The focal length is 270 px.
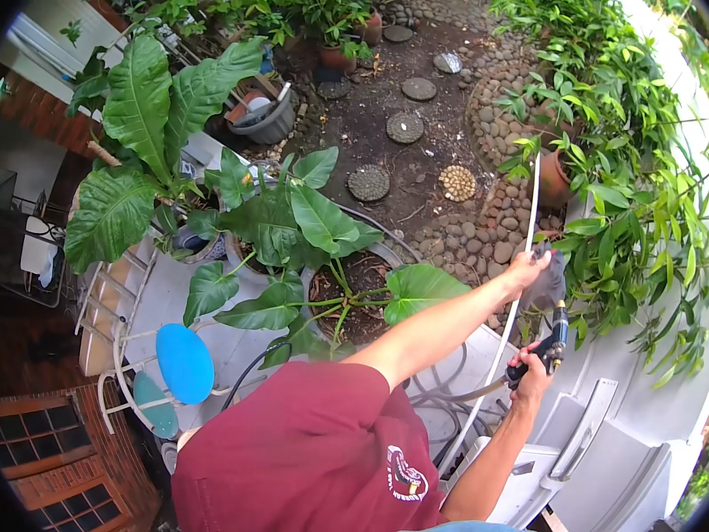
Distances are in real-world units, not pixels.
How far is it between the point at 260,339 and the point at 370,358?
121.3cm

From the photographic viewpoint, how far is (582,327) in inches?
22.87

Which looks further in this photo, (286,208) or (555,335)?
(286,208)

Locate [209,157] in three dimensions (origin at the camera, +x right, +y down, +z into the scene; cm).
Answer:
(-95.6, -70.3, 150.2)

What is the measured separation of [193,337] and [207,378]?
169 mm

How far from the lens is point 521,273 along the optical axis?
406 mm

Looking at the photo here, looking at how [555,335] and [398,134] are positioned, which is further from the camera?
[398,134]

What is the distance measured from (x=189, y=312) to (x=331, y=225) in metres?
0.590

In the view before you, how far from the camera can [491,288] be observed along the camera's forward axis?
0.406 meters

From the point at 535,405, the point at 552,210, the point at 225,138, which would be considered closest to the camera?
the point at 535,405

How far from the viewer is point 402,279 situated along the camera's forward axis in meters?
0.665

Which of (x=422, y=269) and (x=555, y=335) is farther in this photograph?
(x=422, y=269)

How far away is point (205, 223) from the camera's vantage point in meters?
0.993

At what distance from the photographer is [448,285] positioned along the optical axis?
0.673 metres

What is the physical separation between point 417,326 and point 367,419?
151mm

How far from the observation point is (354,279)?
104.9cm

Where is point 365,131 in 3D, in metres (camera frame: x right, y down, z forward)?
(0.072, -0.922, 1.709)

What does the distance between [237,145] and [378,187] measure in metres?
1.032

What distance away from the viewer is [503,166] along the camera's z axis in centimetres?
106.5

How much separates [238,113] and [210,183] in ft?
2.172

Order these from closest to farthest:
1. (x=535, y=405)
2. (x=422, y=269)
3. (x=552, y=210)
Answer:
(x=535, y=405) → (x=422, y=269) → (x=552, y=210)

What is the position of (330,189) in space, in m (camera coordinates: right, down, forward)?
(-0.161, -0.510, 1.766)

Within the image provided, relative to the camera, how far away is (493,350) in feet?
3.902
